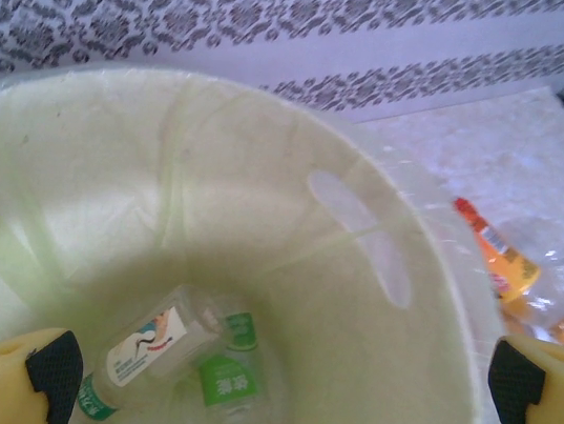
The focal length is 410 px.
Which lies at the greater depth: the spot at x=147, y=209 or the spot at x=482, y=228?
the spot at x=482, y=228
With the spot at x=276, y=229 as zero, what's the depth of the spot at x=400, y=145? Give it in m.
0.311 metres
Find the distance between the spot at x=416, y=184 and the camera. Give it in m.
0.199 metres
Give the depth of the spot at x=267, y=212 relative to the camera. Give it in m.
0.279 metres
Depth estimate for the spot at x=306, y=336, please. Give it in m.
0.347 metres
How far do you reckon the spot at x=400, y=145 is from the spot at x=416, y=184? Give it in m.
0.423 metres
